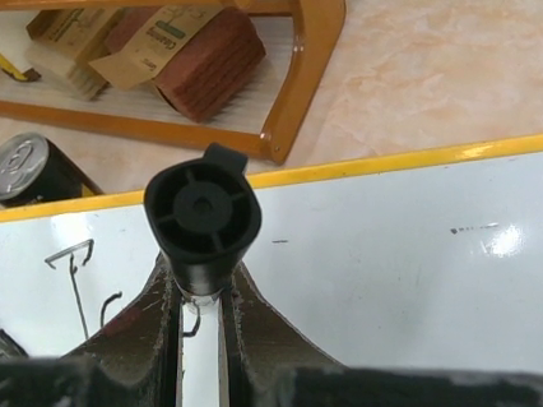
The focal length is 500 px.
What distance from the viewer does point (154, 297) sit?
105mm

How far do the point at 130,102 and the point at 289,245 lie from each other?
39.5 cm

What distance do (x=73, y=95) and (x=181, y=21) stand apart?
17.9 centimetres

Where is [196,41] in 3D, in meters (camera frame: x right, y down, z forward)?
(-0.067, -0.146, 0.443)

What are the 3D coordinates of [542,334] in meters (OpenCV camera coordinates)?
(0.093, 0.045, 0.183)

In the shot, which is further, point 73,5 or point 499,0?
point 499,0

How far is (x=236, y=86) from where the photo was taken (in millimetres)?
472

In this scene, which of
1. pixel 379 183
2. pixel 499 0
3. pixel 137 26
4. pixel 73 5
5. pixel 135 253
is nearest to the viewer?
pixel 379 183

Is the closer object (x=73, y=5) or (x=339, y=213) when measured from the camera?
(x=339, y=213)

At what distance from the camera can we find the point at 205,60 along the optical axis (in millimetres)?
430

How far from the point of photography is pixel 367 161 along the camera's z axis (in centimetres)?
18.5

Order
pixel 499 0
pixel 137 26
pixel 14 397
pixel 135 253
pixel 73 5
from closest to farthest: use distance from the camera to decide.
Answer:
pixel 14 397 → pixel 135 253 → pixel 73 5 → pixel 499 0 → pixel 137 26

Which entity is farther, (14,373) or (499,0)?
(499,0)

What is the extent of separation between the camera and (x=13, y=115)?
597 millimetres

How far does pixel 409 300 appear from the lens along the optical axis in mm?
191

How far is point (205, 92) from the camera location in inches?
17.81

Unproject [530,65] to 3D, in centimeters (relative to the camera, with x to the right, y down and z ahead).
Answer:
(20.7, -11.1, 41.9)

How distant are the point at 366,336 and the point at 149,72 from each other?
34.1 centimetres

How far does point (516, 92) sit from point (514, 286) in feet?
0.917

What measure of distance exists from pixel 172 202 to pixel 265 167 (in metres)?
0.377

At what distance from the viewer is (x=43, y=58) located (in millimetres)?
542

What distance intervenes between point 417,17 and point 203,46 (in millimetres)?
204

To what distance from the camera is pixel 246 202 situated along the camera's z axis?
74 mm
